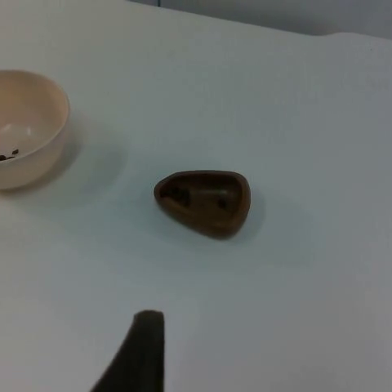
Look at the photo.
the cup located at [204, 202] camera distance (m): 0.50
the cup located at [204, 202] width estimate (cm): 6
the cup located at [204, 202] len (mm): 90
